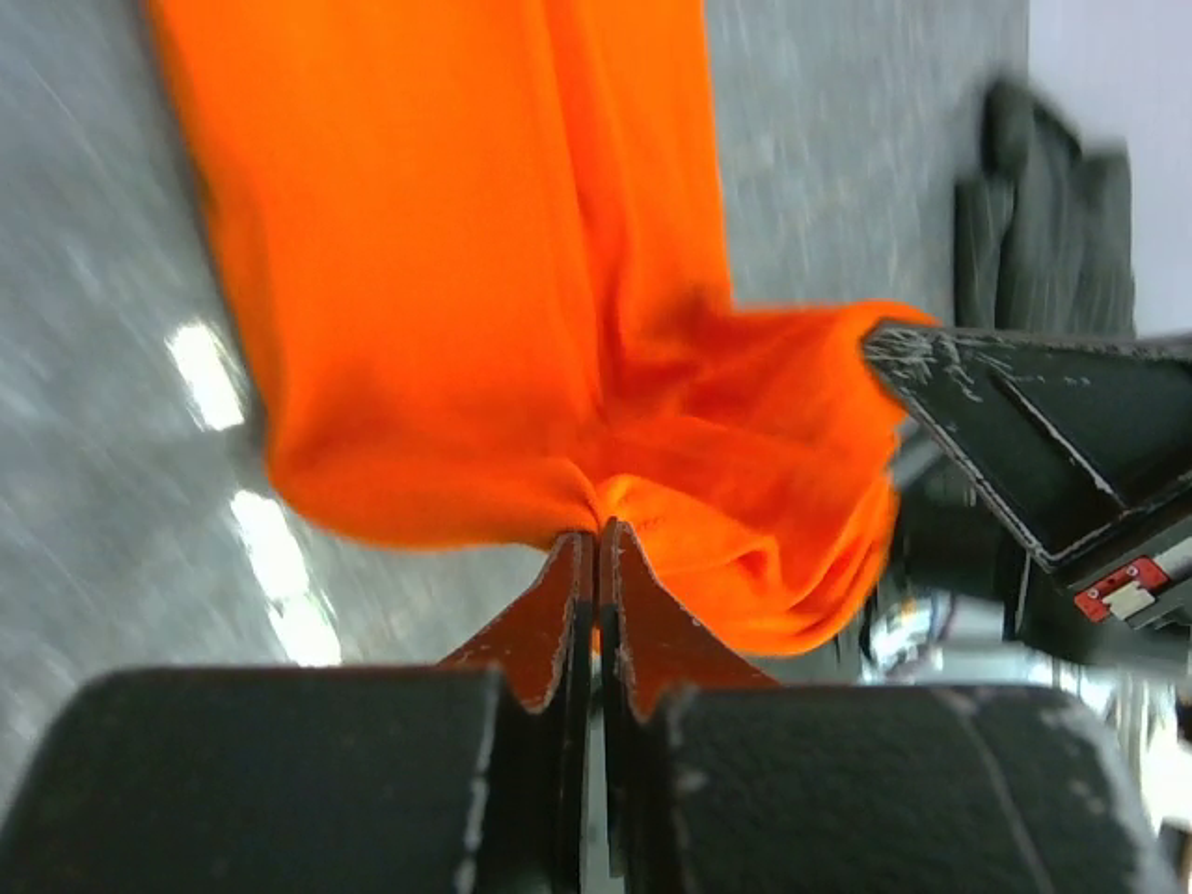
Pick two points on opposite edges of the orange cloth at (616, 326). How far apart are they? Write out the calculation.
Actual size ≈ 17.9 cm
Endpoints: (239, 326), (870, 326)
Size in the image = 870 − 239 = 631 px
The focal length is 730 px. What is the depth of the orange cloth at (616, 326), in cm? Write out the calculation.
Distance from the camera = focal length × actual size ÷ size in the image = 730 × 17.9 ÷ 631 = 20.7 cm
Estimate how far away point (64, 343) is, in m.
0.159
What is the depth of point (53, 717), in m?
0.165
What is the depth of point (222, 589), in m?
0.188
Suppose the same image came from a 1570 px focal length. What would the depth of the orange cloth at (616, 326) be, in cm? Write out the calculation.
Distance from the camera = focal length × actual size ÷ size in the image = 1570 × 17.9 ÷ 631 = 44.5 cm
